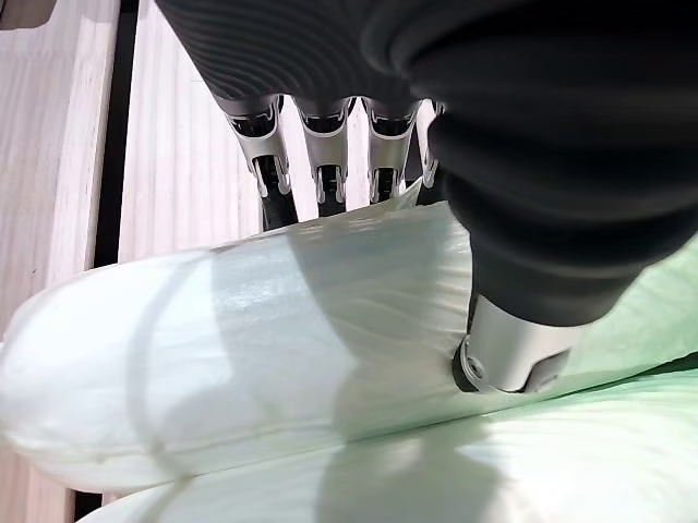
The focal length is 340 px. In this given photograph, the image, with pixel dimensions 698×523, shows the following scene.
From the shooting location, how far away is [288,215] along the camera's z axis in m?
0.171

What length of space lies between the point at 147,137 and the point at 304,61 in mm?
137

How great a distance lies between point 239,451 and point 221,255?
64 millimetres

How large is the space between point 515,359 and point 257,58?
84 millimetres

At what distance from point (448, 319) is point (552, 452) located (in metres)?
0.050

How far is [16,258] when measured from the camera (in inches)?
5.87

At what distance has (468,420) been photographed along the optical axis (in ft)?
0.371

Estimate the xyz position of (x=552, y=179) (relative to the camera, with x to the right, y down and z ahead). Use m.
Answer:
(0.025, -0.013, 0.043)

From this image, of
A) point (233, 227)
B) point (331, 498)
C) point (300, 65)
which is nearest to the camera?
point (300, 65)

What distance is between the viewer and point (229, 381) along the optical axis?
0.347ft

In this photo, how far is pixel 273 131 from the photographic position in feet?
0.397

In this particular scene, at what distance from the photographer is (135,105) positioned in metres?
0.172

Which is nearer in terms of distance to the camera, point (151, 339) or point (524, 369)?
point (524, 369)

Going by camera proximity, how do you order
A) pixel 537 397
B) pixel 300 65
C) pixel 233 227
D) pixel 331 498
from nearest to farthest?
pixel 300 65 → pixel 331 498 → pixel 537 397 → pixel 233 227

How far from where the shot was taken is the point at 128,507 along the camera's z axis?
10.0 cm

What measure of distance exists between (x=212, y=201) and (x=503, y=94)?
14.7cm

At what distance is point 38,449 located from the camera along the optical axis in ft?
0.345

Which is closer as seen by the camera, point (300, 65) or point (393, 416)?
point (300, 65)

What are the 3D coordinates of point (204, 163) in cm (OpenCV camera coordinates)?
(-7.3, -5.6, 16.6)

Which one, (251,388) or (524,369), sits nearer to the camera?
(524,369)

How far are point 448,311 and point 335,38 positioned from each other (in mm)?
77

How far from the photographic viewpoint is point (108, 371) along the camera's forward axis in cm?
10.7

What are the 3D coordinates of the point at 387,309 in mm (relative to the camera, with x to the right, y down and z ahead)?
(10, 9, 108)
